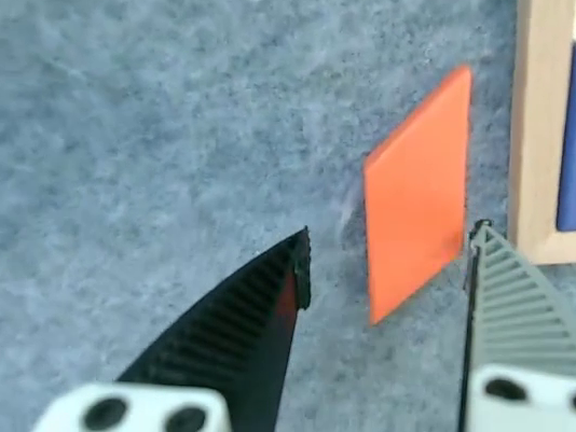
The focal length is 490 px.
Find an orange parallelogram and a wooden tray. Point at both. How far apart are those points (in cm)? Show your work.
Orange parallelogram: at (419, 195), depth ≈ 12.5 cm
Wooden tray: at (542, 77), depth ≈ 11.1 cm
Difference in the image plane ≈ 3.7 cm
Depth difference = 12.5 − 11.1 = 1.4 cm
Total distance = √(difference in the image plane² + depth difference²) = √(3.7² + 1.4²) = 4.0 cm
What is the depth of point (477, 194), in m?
0.133
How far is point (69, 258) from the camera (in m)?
0.145
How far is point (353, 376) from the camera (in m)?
0.159
